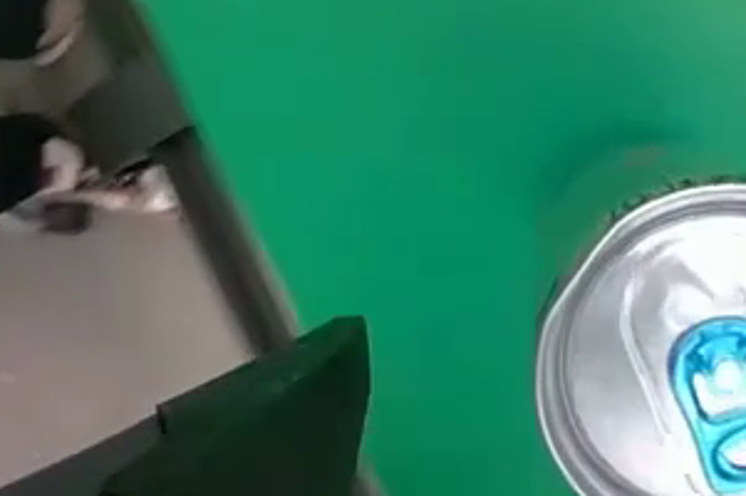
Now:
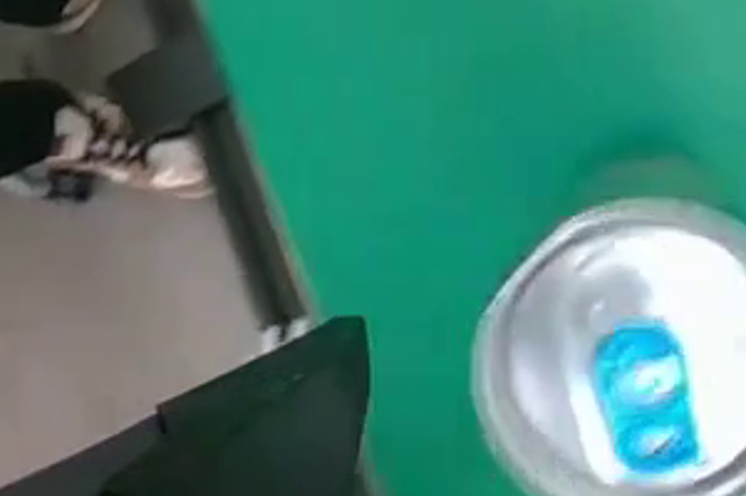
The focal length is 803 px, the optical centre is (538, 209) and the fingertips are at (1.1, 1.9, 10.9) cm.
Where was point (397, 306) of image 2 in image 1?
[390, 317]
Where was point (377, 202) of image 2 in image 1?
[361, 209]
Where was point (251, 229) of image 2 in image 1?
[229, 254]
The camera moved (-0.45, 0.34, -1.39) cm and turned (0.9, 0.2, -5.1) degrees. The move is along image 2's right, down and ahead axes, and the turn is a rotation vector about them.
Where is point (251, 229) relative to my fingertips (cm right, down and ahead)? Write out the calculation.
Match in image 1: (229, 254)
Lens distortion: small
Without the rotation = (229, 254) rotated by (-0.9, -0.2, 5.1) degrees = (222, 239)
Shift in x = 222 - 251 = -29 px
Pixels from centre = 222 - 538 = -316 px
Depth = (focal length * move right - pixels from centre * move ahead) / shift = (803 * (-0.45) - (-316) * (-1.39)) / (-29) = (-361.35 - 439.24) / (-29) = -800.59 / (-29) = 27.6 cm
Right of the camera = (x - centre x) * depth / focal length = (251 - 538) * 27.6 / 803 = -9.9 cm
Down from the camera = (y - centre y) * depth / focal length = (229 - 209) * 27.6 / 803 = 0.7 cm
Offset = (right, down, depth) - fingertips = (-9.9, 0.7, 27.6) - (1.1, 1.9, 10.9) = (-11.0, -1.2, 16.7) cm
Between the fingers? no
